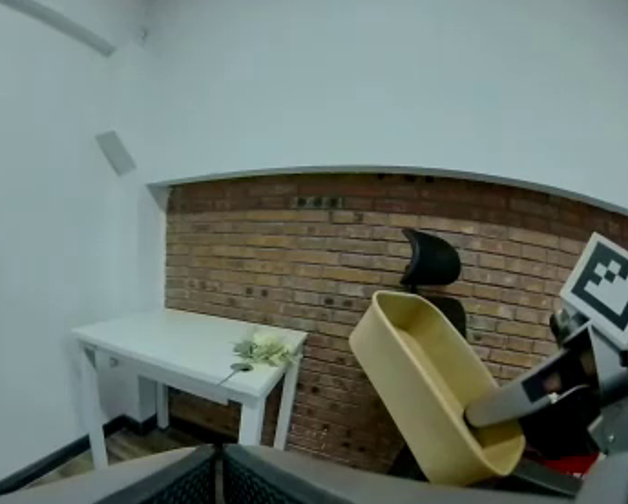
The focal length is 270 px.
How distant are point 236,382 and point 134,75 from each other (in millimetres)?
1616

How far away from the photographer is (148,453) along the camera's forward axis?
98.9 cm

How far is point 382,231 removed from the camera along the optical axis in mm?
1180

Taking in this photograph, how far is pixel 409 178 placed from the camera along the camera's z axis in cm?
117.4

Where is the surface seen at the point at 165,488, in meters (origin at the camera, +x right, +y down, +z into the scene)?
(-0.037, 0.066, 0.051)

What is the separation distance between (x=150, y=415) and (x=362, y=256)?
4.626 feet

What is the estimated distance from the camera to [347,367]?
3.810 feet

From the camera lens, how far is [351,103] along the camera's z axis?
3.473 feet

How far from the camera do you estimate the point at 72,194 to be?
90.5 cm

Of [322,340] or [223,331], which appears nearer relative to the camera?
[223,331]

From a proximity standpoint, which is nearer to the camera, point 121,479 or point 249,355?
point 121,479

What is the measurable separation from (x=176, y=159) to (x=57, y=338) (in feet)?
3.264

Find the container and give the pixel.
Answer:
[429,384]

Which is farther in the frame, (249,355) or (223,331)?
(223,331)

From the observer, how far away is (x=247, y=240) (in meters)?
1.270

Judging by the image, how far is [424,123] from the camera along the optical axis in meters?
1.018

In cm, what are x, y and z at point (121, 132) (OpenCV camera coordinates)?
(-88.1, -64.7, 112.5)

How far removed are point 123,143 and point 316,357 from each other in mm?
1334
